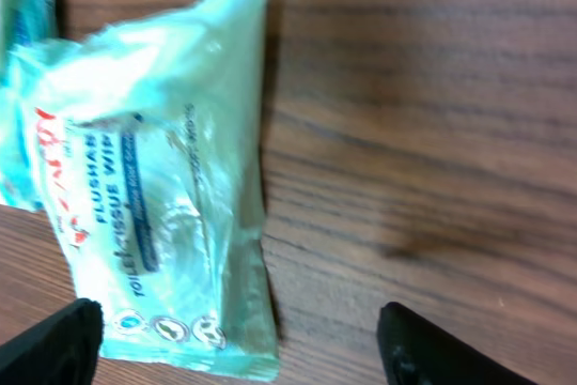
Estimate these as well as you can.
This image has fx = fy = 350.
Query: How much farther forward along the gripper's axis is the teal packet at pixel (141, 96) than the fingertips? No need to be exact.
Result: 2 cm ahead.
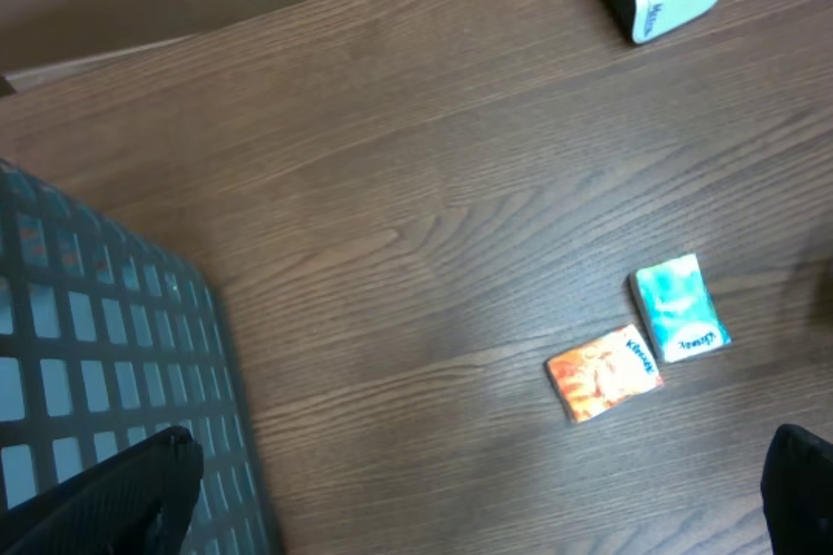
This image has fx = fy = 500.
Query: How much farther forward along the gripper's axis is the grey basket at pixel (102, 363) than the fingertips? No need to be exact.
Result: 14 cm ahead.
